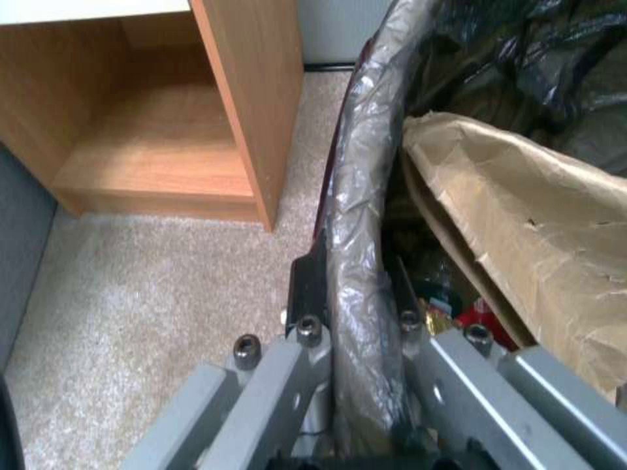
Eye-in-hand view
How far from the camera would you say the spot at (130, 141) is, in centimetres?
57.2
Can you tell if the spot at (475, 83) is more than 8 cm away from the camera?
yep
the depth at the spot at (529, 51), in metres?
0.176
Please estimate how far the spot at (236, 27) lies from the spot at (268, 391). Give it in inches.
13.5
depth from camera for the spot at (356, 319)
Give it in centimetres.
9.8
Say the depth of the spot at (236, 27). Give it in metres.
0.346
